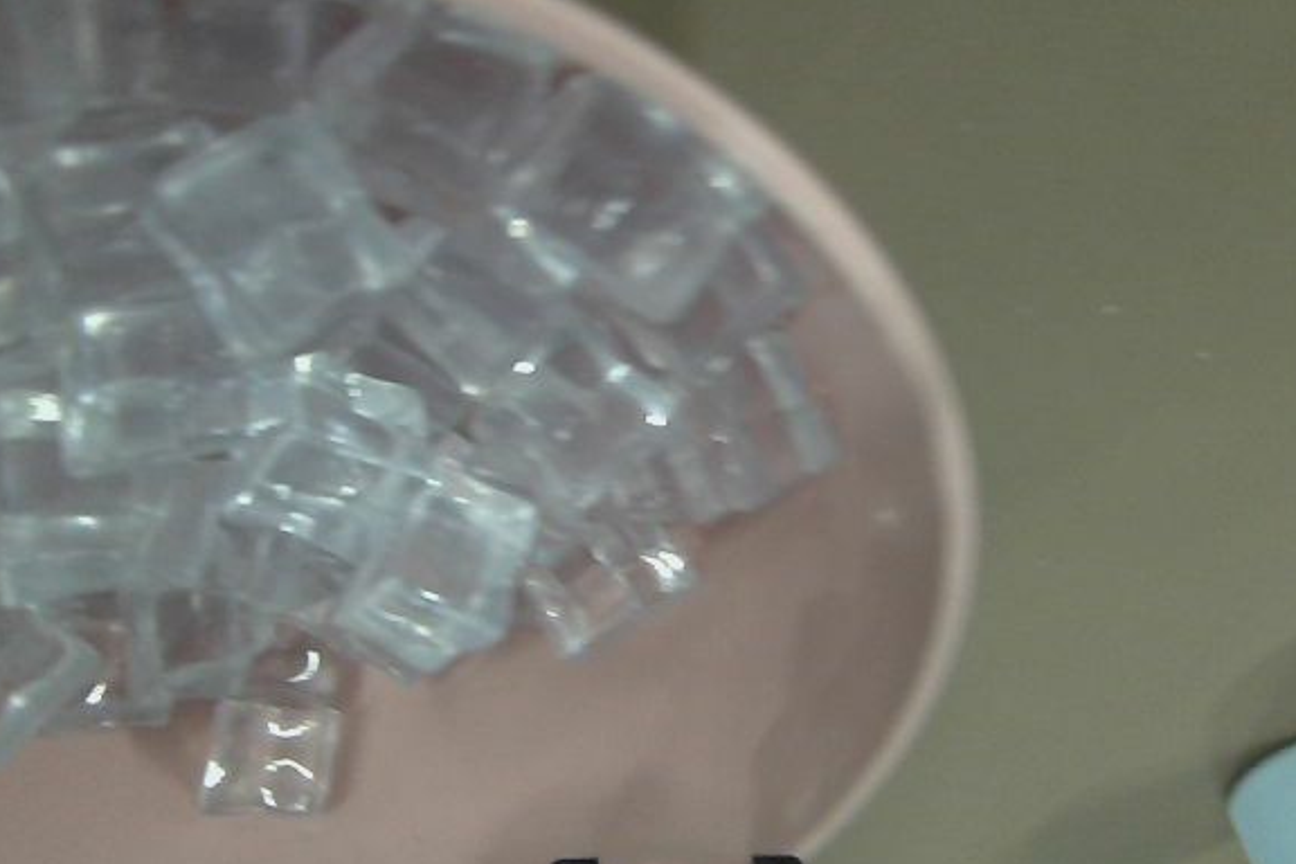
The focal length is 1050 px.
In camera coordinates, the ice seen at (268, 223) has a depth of 14 cm.
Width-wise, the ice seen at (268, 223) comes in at 3 cm.
